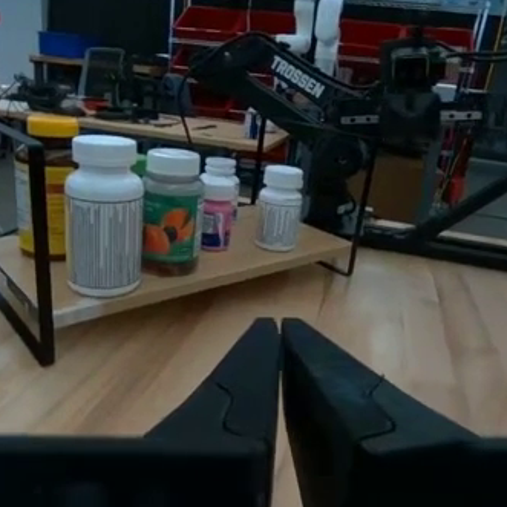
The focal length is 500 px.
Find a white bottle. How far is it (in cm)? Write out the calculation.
Pixel: (103, 187)
Edge pixels: (104, 135), (104, 296)
Size in pixels = 296 - 135 = 161 px
Physical size ≈ 13.2 cm
Depth = focal length * physical size / size in pixels = 500 * 13.2 / 161 = 41.0 cm
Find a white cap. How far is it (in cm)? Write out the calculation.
Pixel: (106, 152)
Edge pixels: (72, 150), (135, 150)
Size in pixels = 135 - 72 = 63 px
Physical size ≈ 4.8 cm
Depth = focal length * physical size / size in pixels = 500 * 4.8 / 63 = 38.1 cm
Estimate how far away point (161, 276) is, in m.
0.48
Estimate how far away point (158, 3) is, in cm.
427.0
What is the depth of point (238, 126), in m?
2.65
